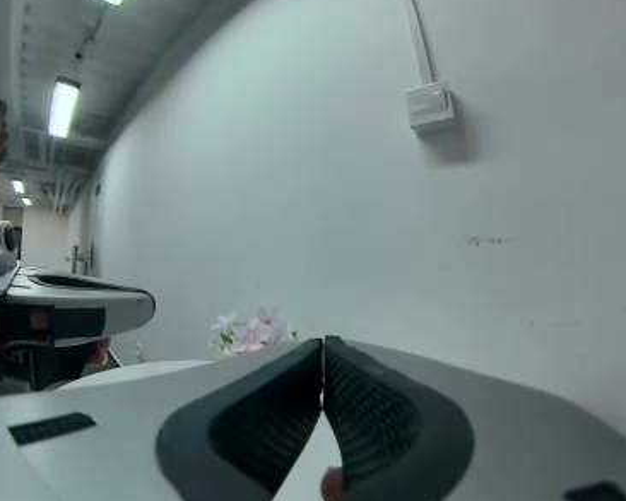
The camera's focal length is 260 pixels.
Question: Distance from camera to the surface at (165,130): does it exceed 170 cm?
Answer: Nope.

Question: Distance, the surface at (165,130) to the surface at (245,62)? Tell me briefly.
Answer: ~71.5 cm

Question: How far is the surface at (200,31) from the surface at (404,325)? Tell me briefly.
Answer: Somewhere around 169.3 cm.

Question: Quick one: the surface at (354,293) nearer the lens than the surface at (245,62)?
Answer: Yep.

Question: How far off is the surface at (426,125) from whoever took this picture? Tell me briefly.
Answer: Maybe 40.6 cm.

